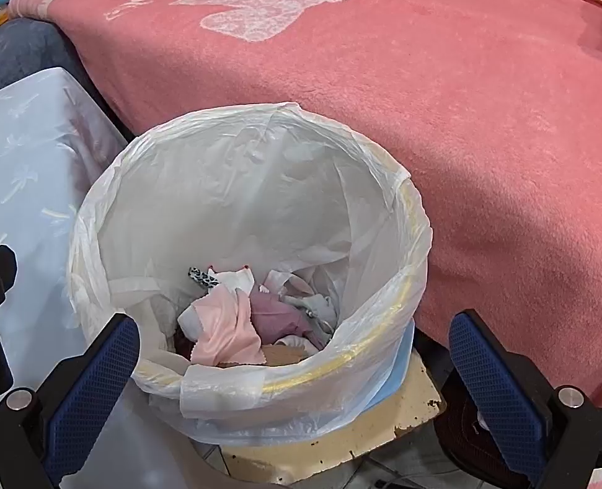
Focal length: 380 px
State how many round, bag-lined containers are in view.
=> one
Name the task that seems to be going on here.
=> collecting cloth scraps in a bin
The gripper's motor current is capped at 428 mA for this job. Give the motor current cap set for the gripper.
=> 428 mA
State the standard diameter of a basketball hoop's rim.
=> 18 inches (about 46 cm)
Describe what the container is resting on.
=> a worn, yellowish stool or stand
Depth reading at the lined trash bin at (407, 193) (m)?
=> 0.26 m
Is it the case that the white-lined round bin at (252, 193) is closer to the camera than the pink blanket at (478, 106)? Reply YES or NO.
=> NO
